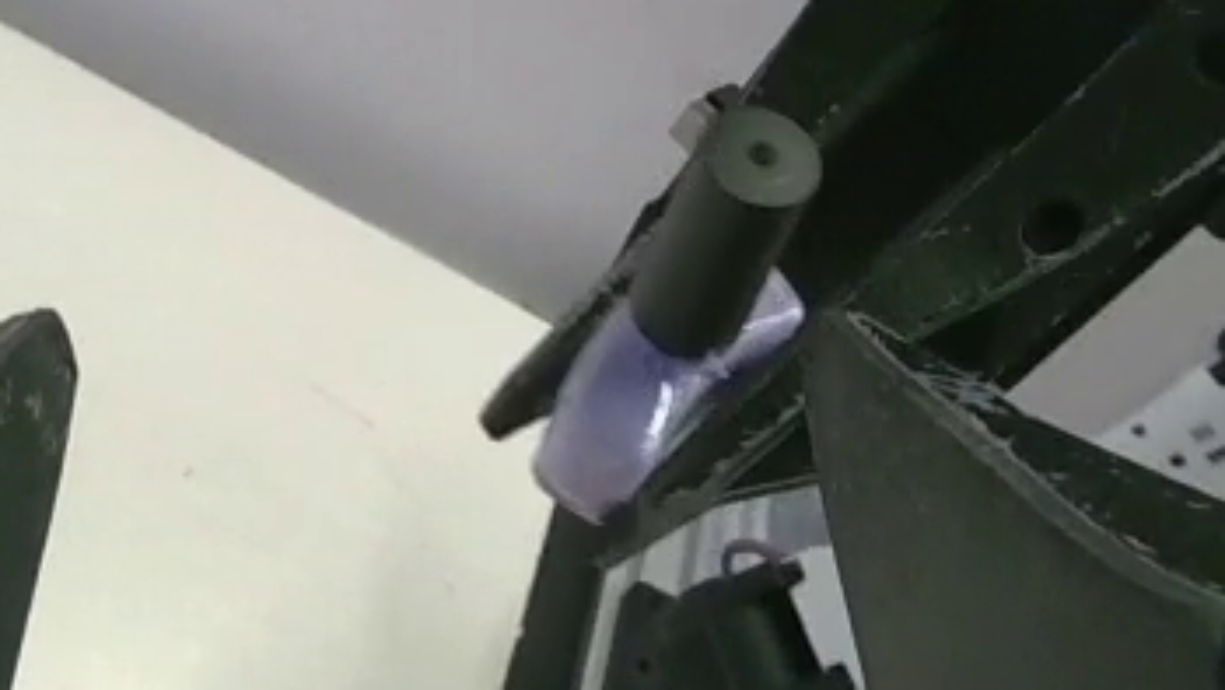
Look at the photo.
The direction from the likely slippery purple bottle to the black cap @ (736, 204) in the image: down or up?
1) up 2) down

1

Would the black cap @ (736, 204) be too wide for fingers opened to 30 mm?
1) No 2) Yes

1

